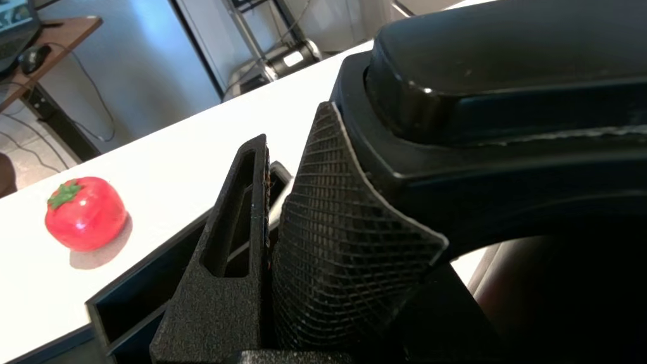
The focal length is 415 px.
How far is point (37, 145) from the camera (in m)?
1.474
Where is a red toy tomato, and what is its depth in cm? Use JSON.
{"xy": [84, 215], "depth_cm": 40.0}
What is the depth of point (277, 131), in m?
0.469
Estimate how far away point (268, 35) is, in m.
1.432
